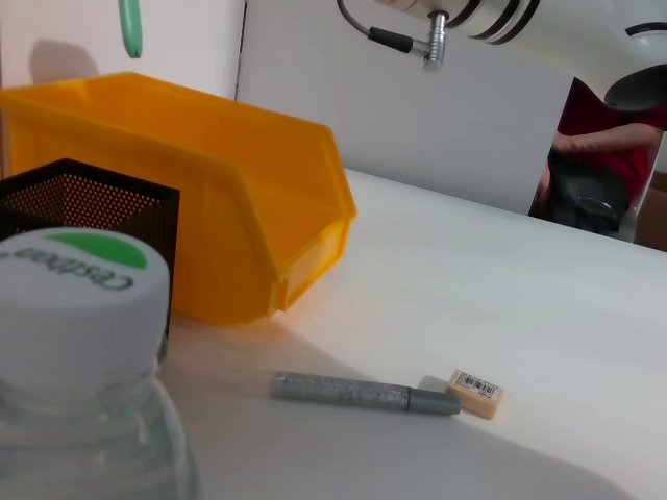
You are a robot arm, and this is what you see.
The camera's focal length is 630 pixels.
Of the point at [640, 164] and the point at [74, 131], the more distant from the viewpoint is the point at [640, 164].
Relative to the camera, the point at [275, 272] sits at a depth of 0.374 m.
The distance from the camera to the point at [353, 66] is 0.774 m.
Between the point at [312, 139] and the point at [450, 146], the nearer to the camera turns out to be the point at [312, 139].
